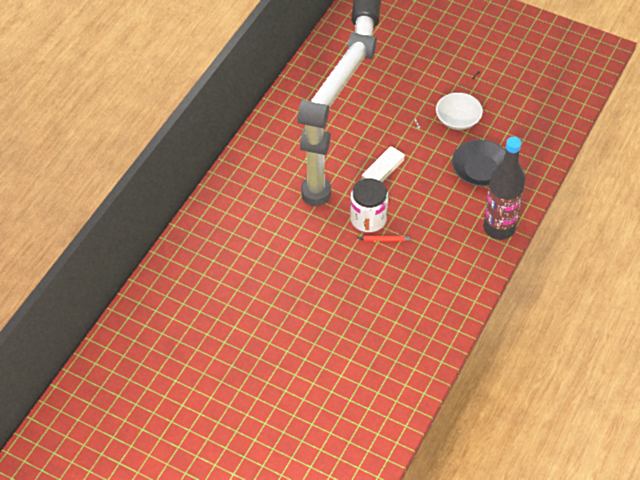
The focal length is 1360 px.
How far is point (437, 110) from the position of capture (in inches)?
129.51

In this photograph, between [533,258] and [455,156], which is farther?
[533,258]

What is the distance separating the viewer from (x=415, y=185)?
320.1cm

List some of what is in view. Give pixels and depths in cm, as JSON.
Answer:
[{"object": "jar", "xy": [369, 205], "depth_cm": 303.8}, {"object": "bowl", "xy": [459, 111], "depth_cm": 333.0}]

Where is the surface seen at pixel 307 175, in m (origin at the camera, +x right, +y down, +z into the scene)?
(-0.029, -0.148, 3.114)

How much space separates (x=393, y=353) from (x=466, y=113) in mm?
711

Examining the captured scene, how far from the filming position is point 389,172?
321.3 centimetres

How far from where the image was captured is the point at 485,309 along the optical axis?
299.6 centimetres

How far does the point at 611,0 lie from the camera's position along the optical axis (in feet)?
15.435

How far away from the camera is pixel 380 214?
3073mm

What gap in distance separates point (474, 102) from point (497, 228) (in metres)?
0.392

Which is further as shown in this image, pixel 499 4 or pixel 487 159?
pixel 499 4

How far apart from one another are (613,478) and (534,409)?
285mm

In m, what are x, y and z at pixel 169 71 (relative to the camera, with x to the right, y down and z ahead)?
(-0.502, -0.562, 4.520)

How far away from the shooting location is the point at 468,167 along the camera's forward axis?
10.586 feet

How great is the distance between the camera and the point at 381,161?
321.7cm

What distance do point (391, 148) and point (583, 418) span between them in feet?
3.402

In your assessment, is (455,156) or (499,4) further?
(499,4)
